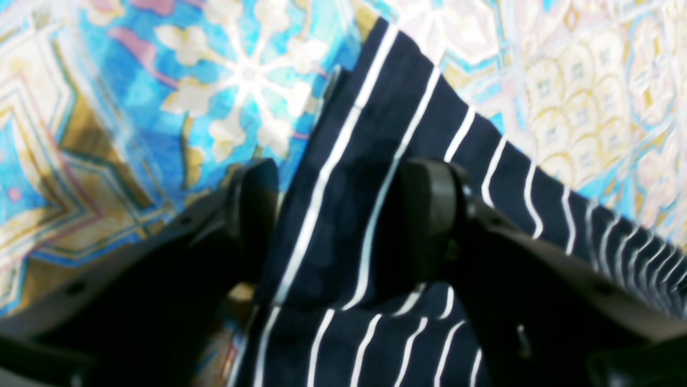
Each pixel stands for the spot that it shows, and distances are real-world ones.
Operator: So how far is pixel 210,85 from pixel 267,162?
Robot: 0.032m
Operator: So how far is pixel 467,88 from pixel 50,113?
Robot: 0.159m
Operator: So how far is pixel 122,123 from pixel 277,175?
Robot: 0.051m
